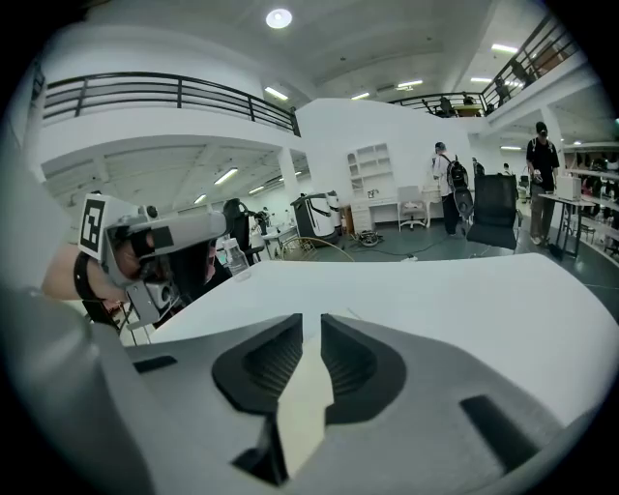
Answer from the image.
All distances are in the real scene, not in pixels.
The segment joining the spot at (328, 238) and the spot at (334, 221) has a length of 0.55 m.
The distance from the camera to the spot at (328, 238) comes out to 2.94 m.
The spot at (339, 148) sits 3.14 m from the camera.
